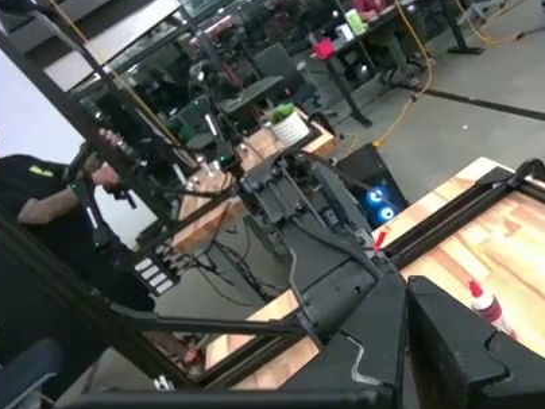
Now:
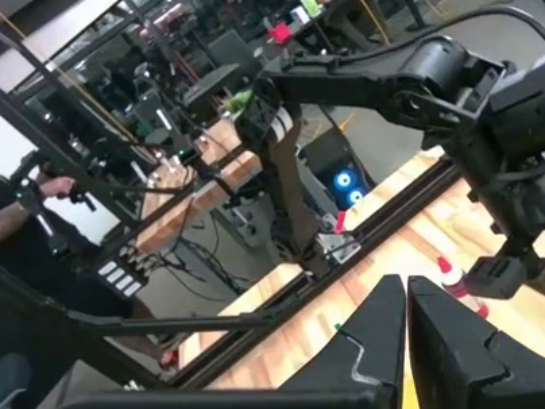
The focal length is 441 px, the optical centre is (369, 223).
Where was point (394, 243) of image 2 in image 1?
[425, 263]
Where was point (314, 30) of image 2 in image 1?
[357, 47]
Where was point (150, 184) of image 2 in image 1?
[189, 186]
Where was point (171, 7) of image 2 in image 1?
[222, 18]
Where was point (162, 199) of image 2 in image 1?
[200, 201]
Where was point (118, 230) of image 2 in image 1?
[153, 229]
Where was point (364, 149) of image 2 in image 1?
[399, 167]
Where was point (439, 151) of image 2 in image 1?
[475, 175]
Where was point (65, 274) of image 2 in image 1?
[105, 267]
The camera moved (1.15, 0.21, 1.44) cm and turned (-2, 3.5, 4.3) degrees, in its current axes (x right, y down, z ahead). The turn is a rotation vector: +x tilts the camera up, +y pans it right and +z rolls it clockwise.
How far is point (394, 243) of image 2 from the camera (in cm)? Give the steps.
Same point in image 1: (425, 263)
Lens distortion: small
Without the rotation = (425, 263) rotated by (2, -3.5, -4.3) degrees = (400, 244)
Disparity in x = 400 - 394 = 6 px, too small to triangulate
Depth ~ 81.5 cm
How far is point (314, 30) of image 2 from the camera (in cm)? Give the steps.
Same point in image 1: (357, 47)
Lens distortion: small
Without the rotation = (357, 47) rotated by (2, -3.5, -4.3) degrees = (316, 31)
Disparity in x = 316 - 314 = 2 px, too small to triangulate
Depth ~ 429.7 cm
